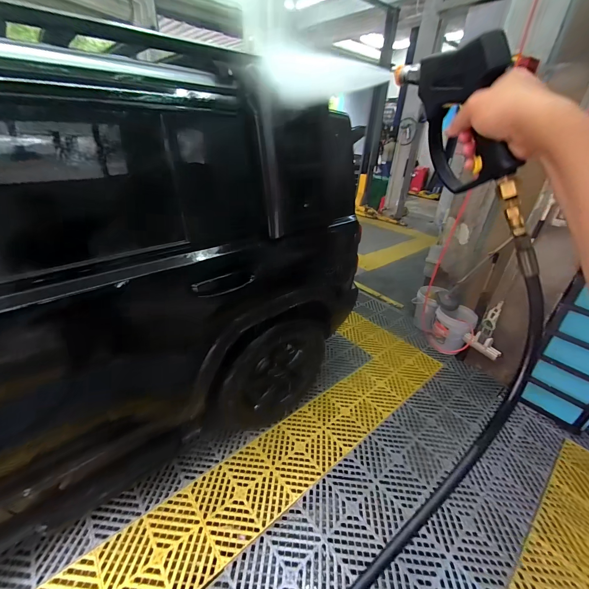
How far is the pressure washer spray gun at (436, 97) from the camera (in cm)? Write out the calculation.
Edge pixels: (445, 51), (498, 180)
Real span ≈ 19.2 cm
Span in the image = √((498 − 445)² + (180 − 51)²) = 139 px
Focal length ≈ 290 px
Distance = focal length × real span ÷ span in the image = 290 × 19.2 ÷ 139 = 40.1 cm
